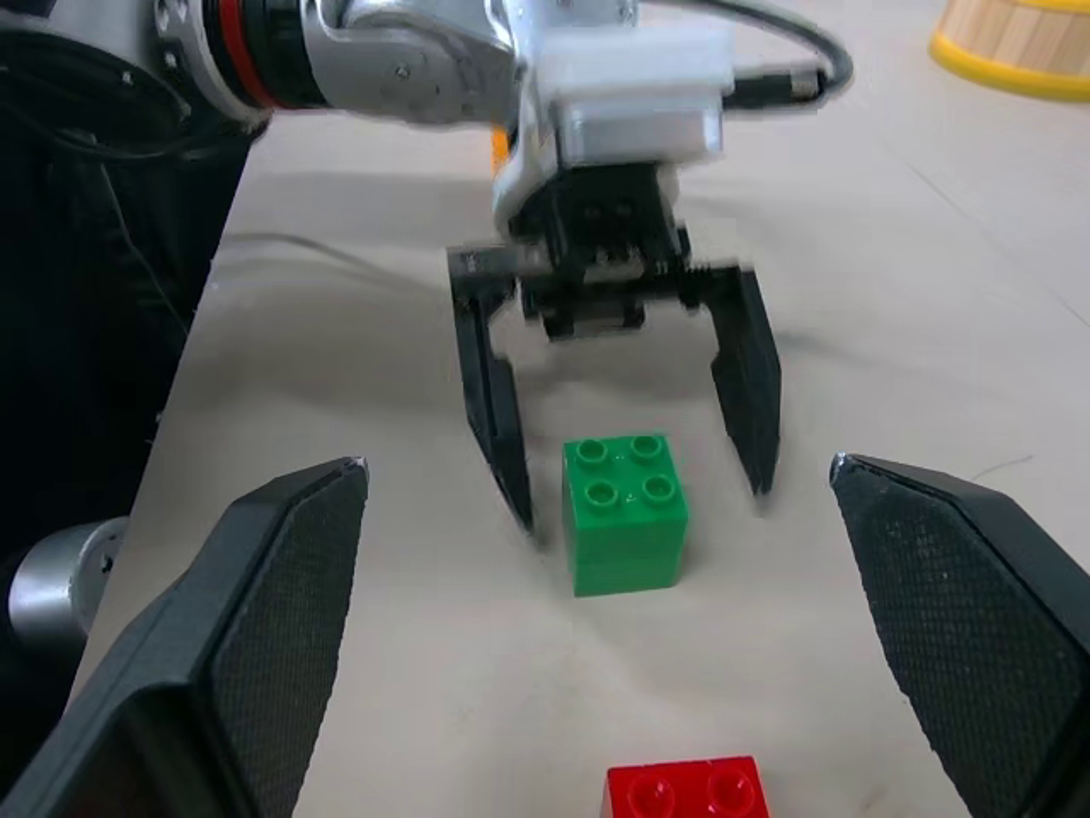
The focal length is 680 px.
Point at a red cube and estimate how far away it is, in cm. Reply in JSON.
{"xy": [685, 791], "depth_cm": 13.4}
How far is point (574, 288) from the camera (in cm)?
22.4
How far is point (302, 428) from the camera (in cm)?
25.4
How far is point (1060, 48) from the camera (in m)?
0.444
